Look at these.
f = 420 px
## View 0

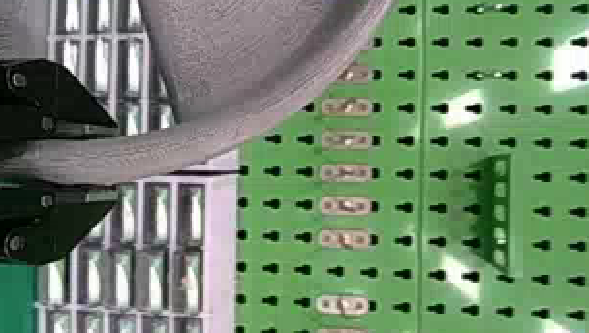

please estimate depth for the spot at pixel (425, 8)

60.6 cm

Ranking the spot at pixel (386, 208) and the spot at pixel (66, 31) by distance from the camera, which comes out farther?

The spot at pixel (386, 208)

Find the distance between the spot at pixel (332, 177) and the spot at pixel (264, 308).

22.0 cm

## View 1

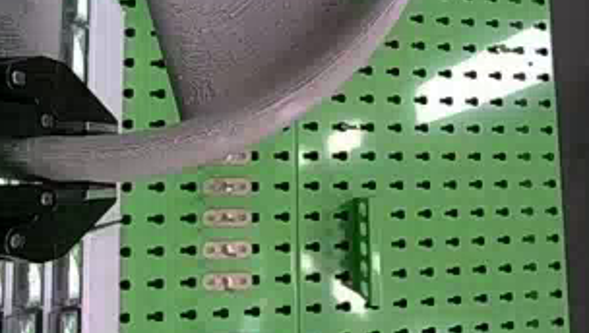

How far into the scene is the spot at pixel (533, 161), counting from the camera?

74.0 cm

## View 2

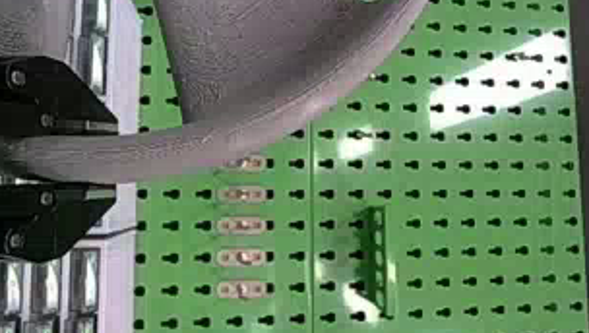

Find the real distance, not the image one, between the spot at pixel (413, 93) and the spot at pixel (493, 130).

15.3 cm

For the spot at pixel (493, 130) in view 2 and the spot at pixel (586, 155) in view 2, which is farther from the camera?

The spot at pixel (586, 155) in view 2

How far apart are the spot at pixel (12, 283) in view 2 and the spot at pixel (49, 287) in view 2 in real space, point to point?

4.0 cm

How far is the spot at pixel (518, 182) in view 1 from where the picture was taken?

73.2 cm

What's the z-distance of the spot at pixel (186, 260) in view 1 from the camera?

62.7 cm

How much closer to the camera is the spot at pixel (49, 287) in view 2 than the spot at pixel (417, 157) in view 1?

25.6 cm

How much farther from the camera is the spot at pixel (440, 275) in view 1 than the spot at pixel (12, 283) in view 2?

25.1 cm

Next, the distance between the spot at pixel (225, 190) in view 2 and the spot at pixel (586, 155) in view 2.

174.1 cm

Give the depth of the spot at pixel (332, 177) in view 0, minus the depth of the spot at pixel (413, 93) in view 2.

-9.2 cm

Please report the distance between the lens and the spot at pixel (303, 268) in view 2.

65.1 cm

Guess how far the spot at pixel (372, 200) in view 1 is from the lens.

61.5 cm

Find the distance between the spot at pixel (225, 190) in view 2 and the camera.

63.6 cm

